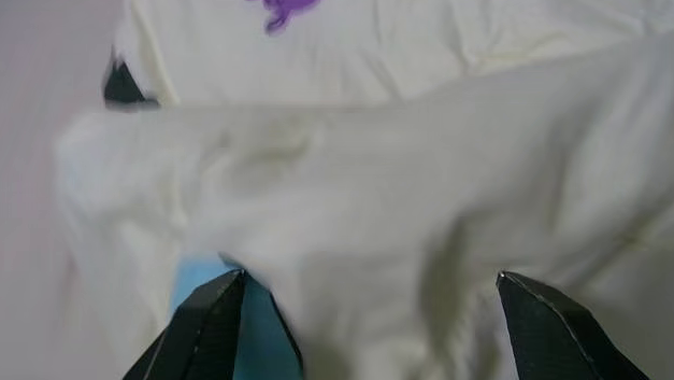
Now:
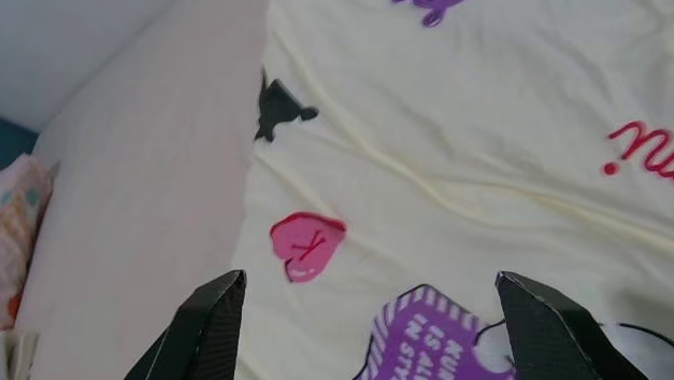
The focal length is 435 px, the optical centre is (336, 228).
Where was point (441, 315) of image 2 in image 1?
hidden
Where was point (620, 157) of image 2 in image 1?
hidden
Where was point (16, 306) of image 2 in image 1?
out of view
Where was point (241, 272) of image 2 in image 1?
on the gripper
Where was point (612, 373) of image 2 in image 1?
on the gripper
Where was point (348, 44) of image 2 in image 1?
[198, 37]
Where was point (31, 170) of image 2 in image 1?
out of view
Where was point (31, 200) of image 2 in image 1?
out of view
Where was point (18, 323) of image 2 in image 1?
out of view
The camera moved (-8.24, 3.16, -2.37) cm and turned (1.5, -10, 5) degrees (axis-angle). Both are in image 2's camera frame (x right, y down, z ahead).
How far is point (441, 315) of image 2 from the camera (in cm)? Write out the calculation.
Match in image 1: hidden, so can't triangulate
Depth by eye ≈ 25.1 cm
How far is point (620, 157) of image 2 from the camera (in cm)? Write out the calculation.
Match in image 1: hidden, so can't triangulate
Depth by eye ≈ 22.4 cm
